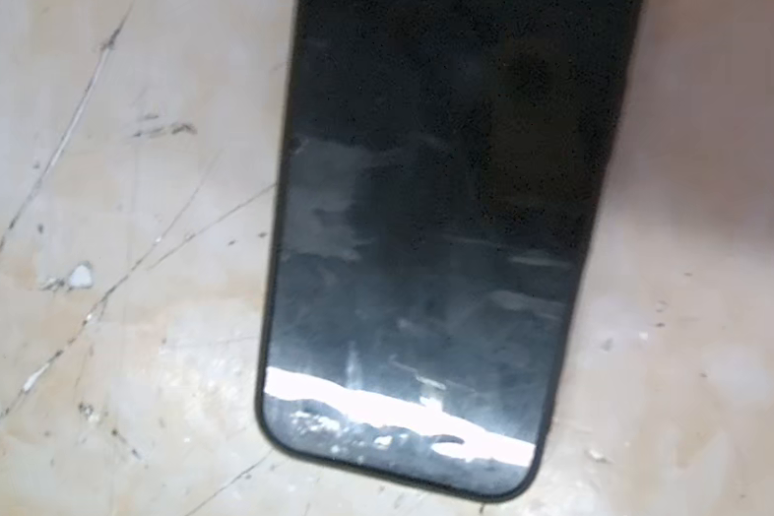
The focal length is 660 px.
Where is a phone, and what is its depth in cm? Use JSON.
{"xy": [466, 127], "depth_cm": 14.9}
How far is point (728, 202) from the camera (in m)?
0.15
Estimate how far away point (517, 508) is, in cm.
17.6
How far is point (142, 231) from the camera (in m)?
0.17
